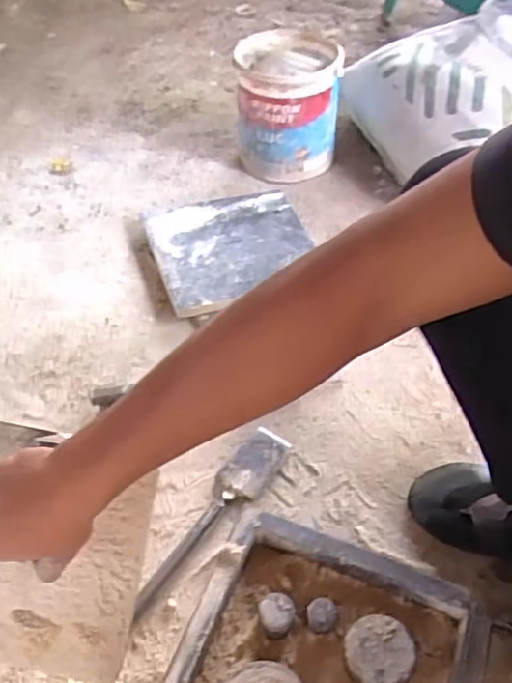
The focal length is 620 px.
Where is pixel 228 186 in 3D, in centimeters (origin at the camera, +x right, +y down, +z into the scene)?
(-4.9, -27.3, 112.4)

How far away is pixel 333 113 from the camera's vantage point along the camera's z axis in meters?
1.111

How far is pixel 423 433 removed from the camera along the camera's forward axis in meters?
0.779

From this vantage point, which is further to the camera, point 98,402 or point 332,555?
point 98,402

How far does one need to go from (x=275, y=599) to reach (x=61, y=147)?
37.63 inches

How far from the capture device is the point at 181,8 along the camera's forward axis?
1611 millimetres

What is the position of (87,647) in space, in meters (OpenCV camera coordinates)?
(-0.144, 0.262, 0.510)

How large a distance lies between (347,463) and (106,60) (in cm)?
109.3

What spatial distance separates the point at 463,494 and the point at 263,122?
0.685m

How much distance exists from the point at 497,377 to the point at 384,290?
0.239 metres

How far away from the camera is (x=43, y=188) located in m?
1.096

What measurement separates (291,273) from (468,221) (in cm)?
10.1

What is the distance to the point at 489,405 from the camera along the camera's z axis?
0.540 metres

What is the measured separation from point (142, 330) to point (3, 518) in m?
0.454

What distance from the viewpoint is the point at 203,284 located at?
908 mm

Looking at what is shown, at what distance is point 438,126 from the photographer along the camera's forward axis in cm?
101.8

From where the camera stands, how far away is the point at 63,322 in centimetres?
88.6

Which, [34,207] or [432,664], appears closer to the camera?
[432,664]

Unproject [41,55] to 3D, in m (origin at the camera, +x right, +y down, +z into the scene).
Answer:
(-0.459, -0.606, 1.363)

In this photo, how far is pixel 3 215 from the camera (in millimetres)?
1031

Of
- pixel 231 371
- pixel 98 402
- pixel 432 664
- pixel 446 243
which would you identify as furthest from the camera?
pixel 98 402

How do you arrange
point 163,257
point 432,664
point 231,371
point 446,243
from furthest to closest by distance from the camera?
point 163,257 > point 432,664 > point 231,371 > point 446,243
